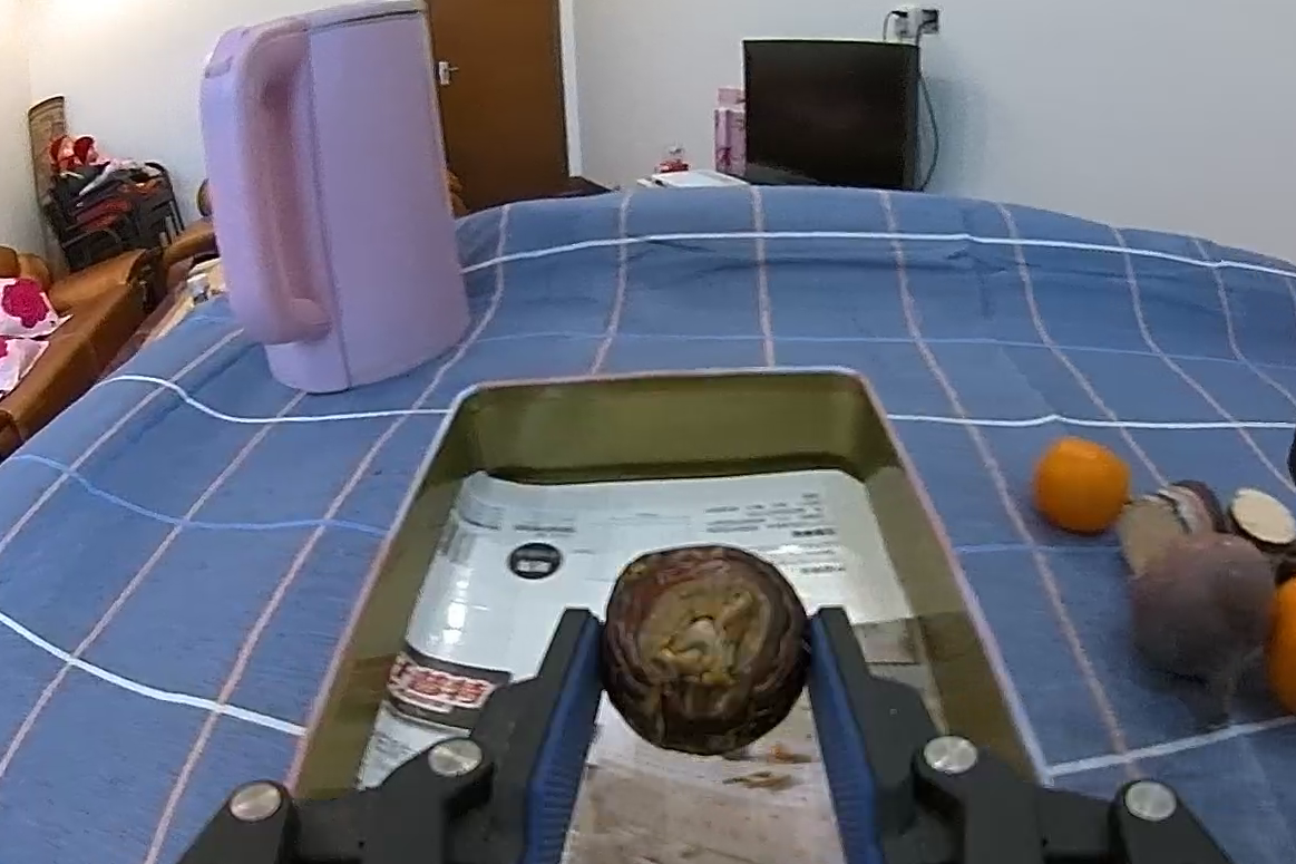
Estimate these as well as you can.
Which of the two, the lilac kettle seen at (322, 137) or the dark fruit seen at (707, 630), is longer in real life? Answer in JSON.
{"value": "lilac kettle"}
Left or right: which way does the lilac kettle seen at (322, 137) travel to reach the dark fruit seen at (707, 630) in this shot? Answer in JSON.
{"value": "right"}
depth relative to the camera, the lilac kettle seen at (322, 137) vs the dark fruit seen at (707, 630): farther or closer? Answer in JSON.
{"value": "farther"}
